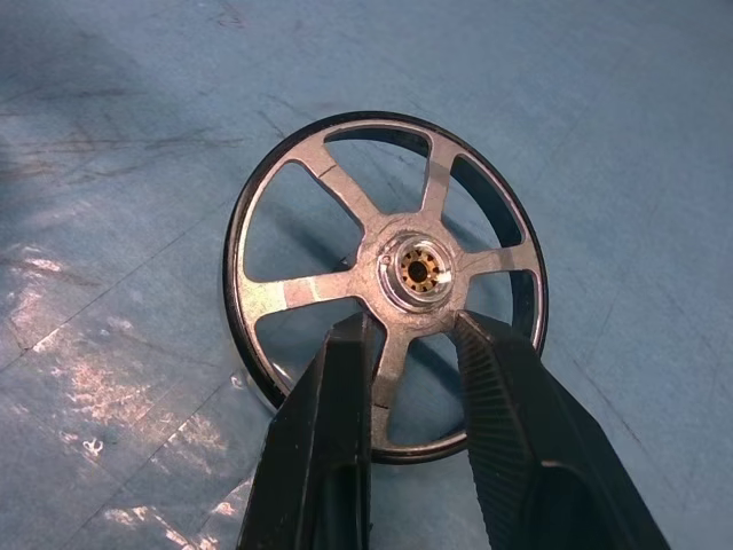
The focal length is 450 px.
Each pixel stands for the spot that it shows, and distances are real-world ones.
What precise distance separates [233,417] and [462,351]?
57 millimetres

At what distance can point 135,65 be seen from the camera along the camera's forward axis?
5.76 inches

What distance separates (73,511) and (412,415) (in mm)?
79

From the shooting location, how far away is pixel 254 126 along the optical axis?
14.8 cm

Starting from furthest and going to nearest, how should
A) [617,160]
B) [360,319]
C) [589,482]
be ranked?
[617,160], [360,319], [589,482]

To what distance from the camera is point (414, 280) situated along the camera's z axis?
0.335 ft

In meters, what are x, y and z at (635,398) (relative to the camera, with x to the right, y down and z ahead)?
(0.088, 0.039, 0.143)

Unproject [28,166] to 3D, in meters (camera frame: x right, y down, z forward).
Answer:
(-0.091, -0.031, 0.122)

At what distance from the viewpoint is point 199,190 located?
0.13 meters

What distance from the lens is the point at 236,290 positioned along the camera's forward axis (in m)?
0.10

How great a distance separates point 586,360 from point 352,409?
0.348 ft

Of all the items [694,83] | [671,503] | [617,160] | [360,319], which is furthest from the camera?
[694,83]

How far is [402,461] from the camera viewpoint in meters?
0.10

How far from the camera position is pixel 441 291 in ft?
0.34

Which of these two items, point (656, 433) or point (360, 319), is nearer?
point (360, 319)

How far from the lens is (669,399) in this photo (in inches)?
5.78

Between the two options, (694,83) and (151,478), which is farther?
(694,83)

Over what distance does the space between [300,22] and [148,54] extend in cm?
6.1

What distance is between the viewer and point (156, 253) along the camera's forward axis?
12.1 centimetres

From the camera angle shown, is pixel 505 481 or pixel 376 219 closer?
pixel 505 481

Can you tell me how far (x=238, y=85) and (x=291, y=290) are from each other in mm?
94

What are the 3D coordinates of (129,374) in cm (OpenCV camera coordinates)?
(-5.5, 2.3, 10.7)

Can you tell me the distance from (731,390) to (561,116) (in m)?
0.13
